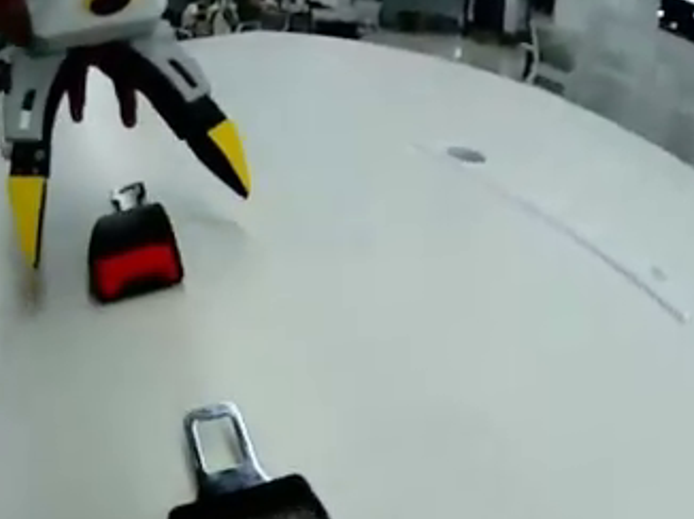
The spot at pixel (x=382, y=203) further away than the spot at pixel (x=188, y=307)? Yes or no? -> Yes
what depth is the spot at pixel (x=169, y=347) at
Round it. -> Roughly 0.20m
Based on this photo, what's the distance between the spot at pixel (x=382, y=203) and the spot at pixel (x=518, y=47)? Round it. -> Roughly 5.93m
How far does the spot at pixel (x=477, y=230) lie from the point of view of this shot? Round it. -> Roughly 0.31m
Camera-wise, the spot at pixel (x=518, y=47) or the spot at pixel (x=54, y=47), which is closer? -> The spot at pixel (x=54, y=47)
